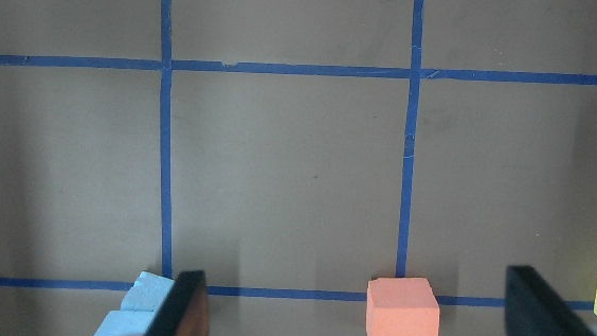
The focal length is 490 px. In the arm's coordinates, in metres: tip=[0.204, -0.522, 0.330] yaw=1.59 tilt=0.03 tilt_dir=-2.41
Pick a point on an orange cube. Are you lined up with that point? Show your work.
Orange cube: pixel (402, 307)
Going straight down, the gripper lands at: (335, 128)
Offset right in the image ≈ 0.061 m
Offset up in the image ≈ -0.167 m
Image right, in the arm's axes = (cos(yaw), sin(yaw)) = (cos(1.59), sin(1.59)) = (-0.019, 1.000)
Image up, in the arm's axes = (-sin(yaw), cos(yaw)) = (-1.000, -0.019)
Move = offset right × image right + offset up × image up = 0.061 × (-0.019, 1.000) + (-0.167) × (-1.000, -0.019) = (0.166, 0.064) m
Goal = tip + move = (0.204, -0.522) + (0.166, 0.064) = (0.370, -0.458) m
Length of the move = √(0.166² + 0.064²) = 0.178 m
Lined up (within 0.02 m)? 0.178 ≥ 0.02, so no
